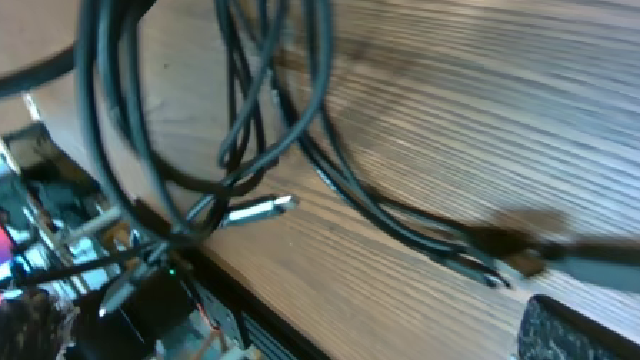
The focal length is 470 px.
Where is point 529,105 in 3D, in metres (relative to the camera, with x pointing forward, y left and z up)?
(0.155, -0.069, 0.025)

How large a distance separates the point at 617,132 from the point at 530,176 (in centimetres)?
3.5

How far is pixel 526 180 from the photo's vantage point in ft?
0.565

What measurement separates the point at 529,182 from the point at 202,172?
0.291 metres

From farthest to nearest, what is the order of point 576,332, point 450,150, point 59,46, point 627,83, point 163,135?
point 59,46
point 163,135
point 450,150
point 627,83
point 576,332

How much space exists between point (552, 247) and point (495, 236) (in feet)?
0.075

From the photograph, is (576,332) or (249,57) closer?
(576,332)

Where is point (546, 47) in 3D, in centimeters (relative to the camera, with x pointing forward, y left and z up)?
(14.1, -6.9, 4.0)

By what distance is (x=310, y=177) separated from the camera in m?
0.276

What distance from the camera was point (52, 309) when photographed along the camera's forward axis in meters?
0.089

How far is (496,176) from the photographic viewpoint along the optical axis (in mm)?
181

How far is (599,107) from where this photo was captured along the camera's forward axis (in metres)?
0.140

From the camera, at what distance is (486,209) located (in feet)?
0.633

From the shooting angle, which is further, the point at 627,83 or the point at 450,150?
the point at 450,150

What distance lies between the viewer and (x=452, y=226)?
0.212 m

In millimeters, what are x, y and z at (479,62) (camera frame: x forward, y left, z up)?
(159, -55, 41)

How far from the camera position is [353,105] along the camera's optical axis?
0.710 ft

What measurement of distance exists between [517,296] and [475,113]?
8.7cm

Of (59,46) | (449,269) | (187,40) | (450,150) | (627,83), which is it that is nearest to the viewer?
(627,83)

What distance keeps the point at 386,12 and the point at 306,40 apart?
0.051 metres

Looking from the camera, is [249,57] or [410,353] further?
[410,353]

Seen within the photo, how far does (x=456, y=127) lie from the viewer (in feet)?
0.594

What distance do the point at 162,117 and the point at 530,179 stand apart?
0.323 metres
